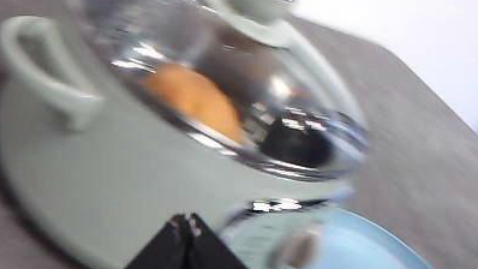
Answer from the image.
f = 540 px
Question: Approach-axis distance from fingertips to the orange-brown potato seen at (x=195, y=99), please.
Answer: 23.9 centimetres

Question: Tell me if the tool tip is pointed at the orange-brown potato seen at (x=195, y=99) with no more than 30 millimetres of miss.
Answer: no

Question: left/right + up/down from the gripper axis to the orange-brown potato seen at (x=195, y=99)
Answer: right 0.7 centimetres, down 4.4 centimetres

